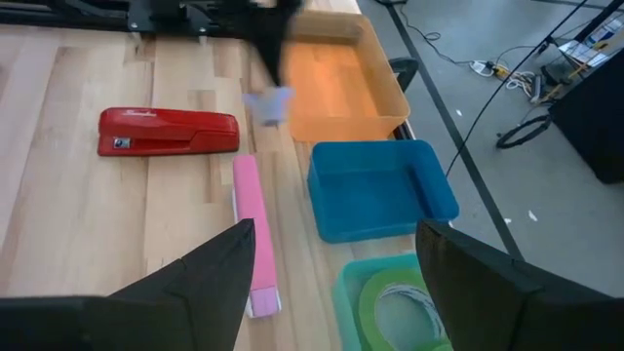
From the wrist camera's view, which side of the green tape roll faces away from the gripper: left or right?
Right
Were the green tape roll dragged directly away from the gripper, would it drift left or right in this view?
Right
